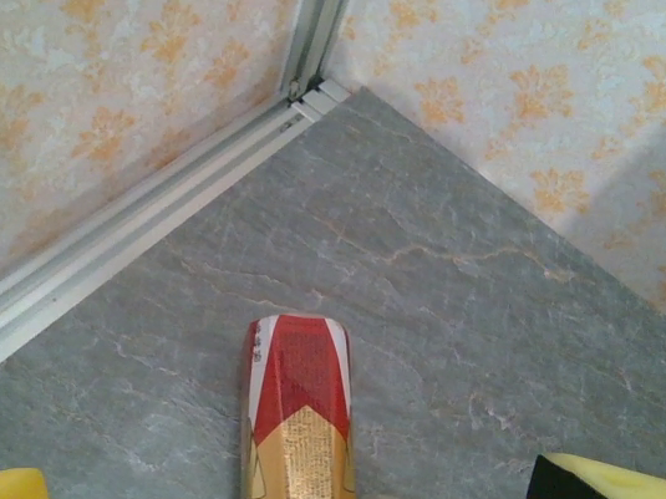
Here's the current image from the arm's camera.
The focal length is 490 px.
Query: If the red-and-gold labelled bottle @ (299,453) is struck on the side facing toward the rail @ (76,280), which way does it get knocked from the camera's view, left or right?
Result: Right
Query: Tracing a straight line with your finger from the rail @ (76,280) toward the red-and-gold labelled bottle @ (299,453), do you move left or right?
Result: Right
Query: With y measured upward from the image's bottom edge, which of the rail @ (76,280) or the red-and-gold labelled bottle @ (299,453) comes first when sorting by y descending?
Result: The rail
